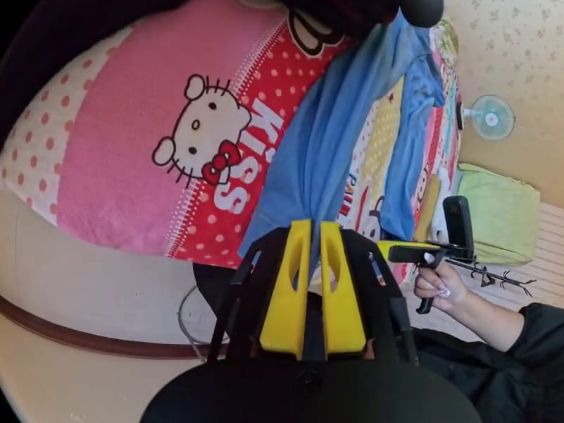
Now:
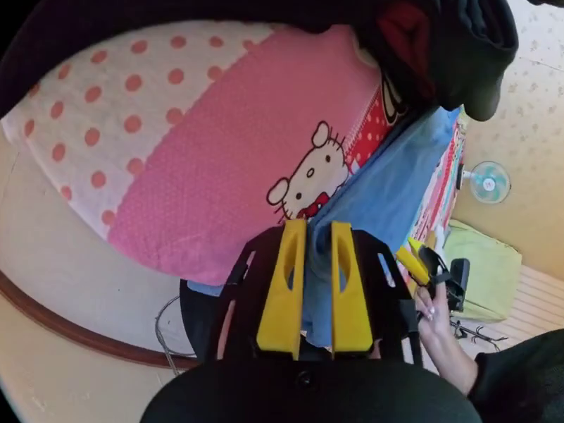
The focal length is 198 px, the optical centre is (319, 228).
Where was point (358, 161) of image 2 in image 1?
[263, 100]
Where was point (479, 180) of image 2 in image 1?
[481, 117]
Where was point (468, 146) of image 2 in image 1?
[462, 83]
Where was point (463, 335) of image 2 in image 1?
[491, 281]
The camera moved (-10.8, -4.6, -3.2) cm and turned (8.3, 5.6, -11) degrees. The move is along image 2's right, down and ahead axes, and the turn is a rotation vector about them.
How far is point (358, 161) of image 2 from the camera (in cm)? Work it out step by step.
Same point in image 1: (263, 100)
Lens distortion: too large to triangulate
Depth ≈ 24.5 cm
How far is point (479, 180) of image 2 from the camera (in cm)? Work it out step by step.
Same point in image 1: (481, 117)
Lens distortion: too large to triangulate
Depth ≈ 136.1 cm
